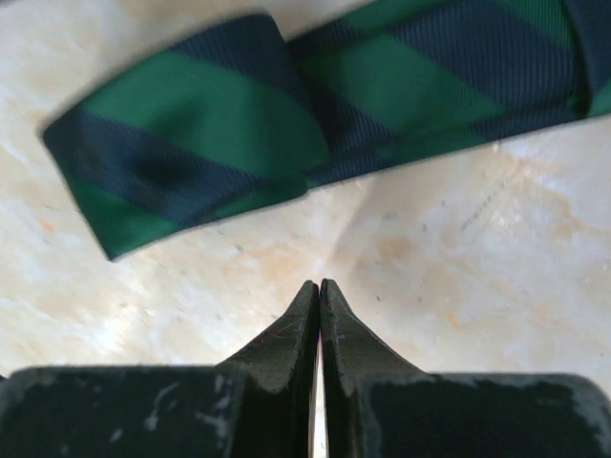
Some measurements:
depth to the spot at pixel (495, 355):
162 mm
further back: the spot at pixel (608, 261) or the spot at pixel (39, 215):
the spot at pixel (39, 215)
the spot at pixel (366, 204) range from camera:
154 mm
larger camera distance the spot at pixel (361, 252) or the spot at pixel (579, 142):
the spot at pixel (361, 252)
measured depth of the spot at pixel (447, 92):
118 mm
